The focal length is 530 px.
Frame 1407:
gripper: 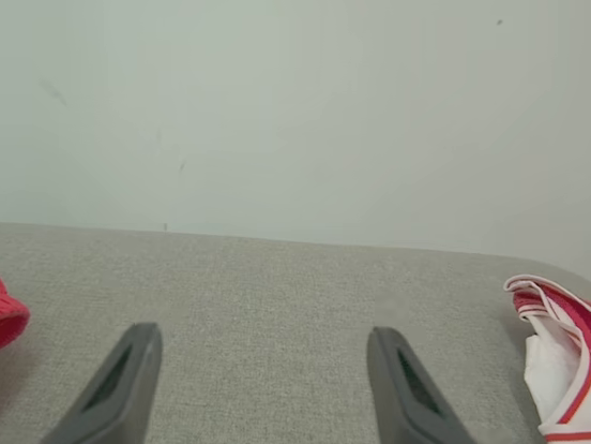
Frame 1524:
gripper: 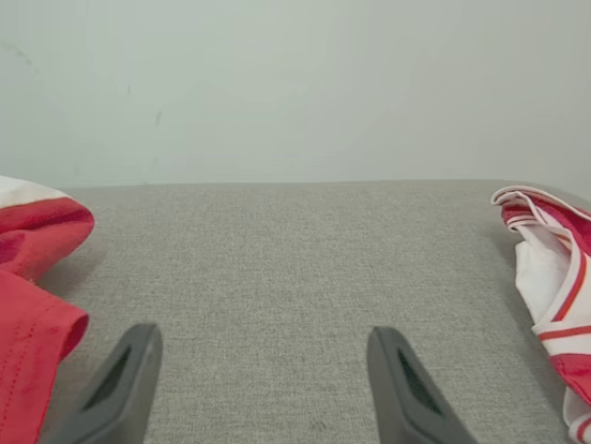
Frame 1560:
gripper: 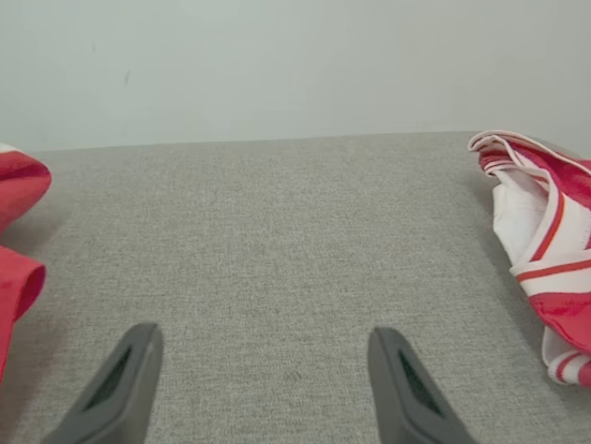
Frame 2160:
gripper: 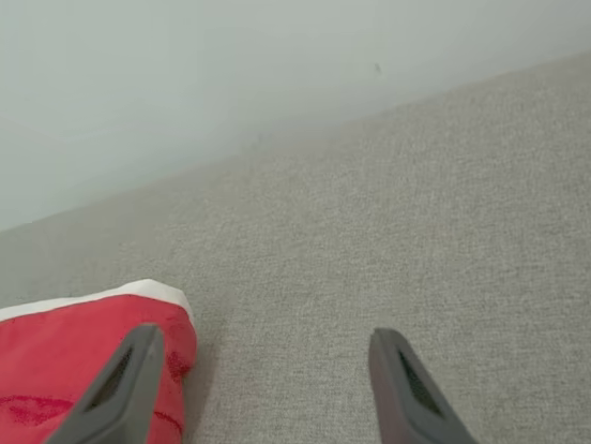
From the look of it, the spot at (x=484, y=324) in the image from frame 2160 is 21.2 centimetres from the camera.
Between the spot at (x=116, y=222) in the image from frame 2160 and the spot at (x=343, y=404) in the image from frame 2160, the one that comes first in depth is the spot at (x=343, y=404) in the image from frame 2160.
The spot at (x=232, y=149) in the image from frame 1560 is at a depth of 40.3 centimetres.
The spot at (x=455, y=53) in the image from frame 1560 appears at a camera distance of 67.2 centimetres.
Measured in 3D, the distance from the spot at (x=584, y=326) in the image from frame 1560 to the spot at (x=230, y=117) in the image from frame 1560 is 53.8 centimetres.
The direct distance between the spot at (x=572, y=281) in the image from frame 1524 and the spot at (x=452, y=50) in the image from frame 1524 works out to 46.7 centimetres.
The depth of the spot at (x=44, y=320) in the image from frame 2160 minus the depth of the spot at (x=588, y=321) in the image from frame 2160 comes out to 4.7 centimetres.
